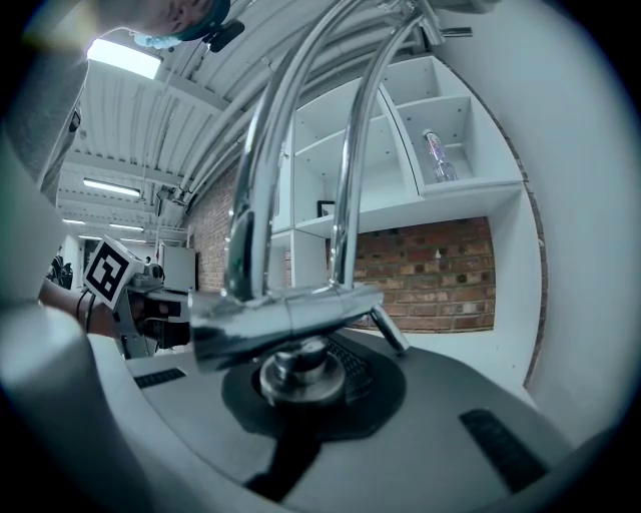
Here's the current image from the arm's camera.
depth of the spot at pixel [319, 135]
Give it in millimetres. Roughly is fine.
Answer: approx. 748 mm
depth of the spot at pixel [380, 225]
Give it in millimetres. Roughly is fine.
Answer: approx. 539 mm
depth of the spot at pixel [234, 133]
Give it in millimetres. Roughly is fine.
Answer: approx. 1191 mm
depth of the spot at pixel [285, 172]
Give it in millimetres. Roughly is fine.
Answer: approx. 554 mm
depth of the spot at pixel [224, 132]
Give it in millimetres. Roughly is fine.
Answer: approx. 1307 mm
